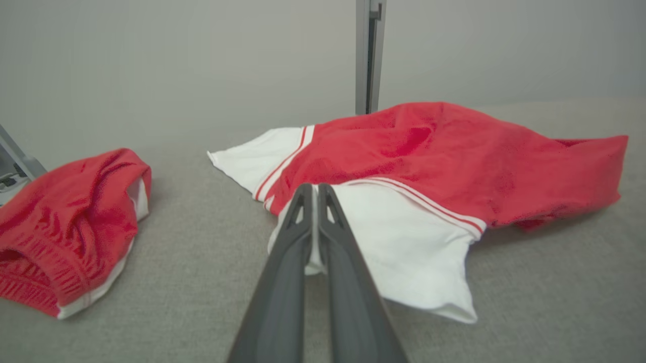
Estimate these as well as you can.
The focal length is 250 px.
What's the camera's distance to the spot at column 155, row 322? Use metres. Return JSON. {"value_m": 0.166}
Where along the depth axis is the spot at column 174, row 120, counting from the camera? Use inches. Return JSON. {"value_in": 26.5}
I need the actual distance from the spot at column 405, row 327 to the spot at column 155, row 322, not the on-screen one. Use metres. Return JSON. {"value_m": 0.167}
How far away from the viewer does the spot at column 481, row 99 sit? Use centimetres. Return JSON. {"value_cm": 68.8}
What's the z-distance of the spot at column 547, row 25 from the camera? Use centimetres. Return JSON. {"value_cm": 57.4}
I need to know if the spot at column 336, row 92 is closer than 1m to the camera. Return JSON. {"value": true}
